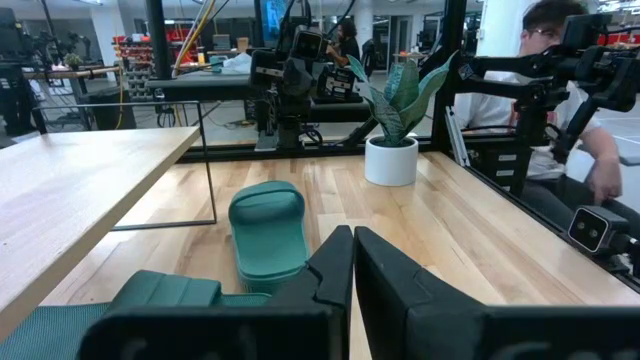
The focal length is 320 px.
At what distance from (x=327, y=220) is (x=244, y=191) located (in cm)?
12.6

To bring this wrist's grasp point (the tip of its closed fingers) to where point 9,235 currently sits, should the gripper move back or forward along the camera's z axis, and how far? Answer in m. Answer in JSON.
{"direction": "forward", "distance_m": 0.076}

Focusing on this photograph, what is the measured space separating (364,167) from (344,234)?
563 mm

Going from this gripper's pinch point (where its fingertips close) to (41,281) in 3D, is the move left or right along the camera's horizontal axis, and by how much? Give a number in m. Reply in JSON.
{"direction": "left", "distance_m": 0.136}

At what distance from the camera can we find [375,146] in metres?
0.570

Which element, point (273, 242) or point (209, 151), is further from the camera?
point (209, 151)

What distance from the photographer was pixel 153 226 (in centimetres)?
48.2

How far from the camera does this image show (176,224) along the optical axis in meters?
0.485

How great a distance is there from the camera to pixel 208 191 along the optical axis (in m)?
0.579

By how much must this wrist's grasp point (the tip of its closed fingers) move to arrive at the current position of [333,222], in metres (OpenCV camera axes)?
(0.005, 0.038, 0.360)

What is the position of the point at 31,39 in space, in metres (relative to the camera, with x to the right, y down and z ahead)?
(-3.008, -1.481, 3.313)

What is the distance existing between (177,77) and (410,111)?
2.833 ft

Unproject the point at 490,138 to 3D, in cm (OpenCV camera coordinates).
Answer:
(38.0, -10.1, 73.0)

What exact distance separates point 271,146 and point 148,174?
18.64 inches

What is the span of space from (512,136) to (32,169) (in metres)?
0.835

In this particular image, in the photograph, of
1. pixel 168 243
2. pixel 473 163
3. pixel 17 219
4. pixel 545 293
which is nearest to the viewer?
pixel 17 219

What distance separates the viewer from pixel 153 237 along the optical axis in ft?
1.498

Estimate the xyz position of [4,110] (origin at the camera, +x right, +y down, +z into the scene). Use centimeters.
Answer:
(-308.6, -70.2, 311.1)

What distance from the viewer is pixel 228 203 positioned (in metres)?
0.536

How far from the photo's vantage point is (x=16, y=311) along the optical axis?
5.17 inches

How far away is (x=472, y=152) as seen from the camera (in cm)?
71.9

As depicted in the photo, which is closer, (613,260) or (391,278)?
(391,278)

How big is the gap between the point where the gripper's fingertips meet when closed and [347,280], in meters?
0.041

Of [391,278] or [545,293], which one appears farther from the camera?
[545,293]

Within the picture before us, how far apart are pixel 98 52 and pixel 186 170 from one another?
4151 mm

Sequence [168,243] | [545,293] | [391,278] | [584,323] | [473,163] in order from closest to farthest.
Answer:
1. [584,323]
2. [391,278]
3. [545,293]
4. [168,243]
5. [473,163]

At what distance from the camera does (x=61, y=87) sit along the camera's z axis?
11.223 feet
